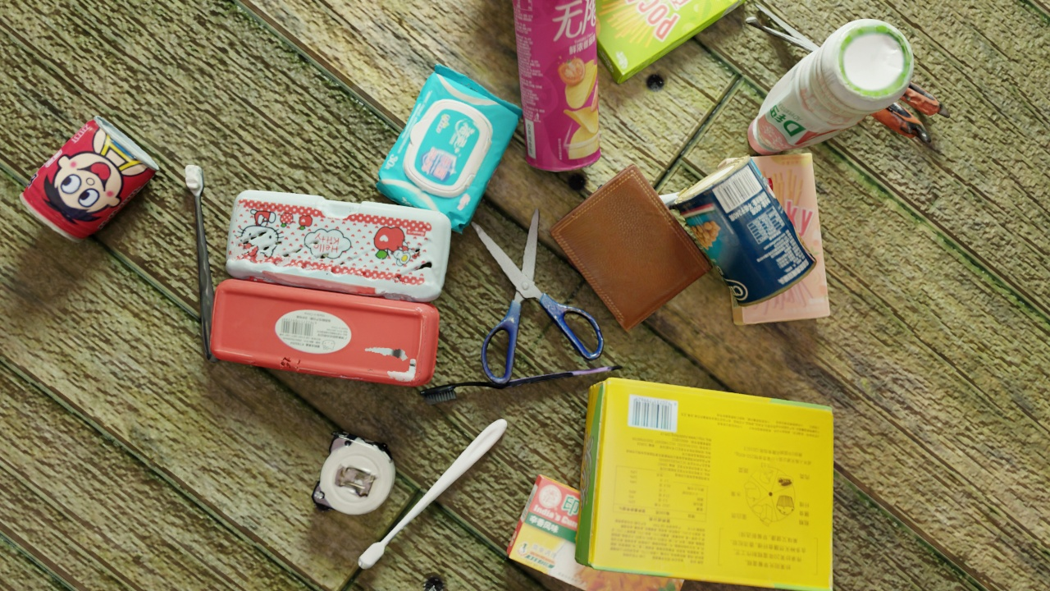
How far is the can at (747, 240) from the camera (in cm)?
64.9
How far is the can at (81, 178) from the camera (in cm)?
65.1
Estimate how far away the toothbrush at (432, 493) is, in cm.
68.1
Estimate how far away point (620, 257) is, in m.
0.671
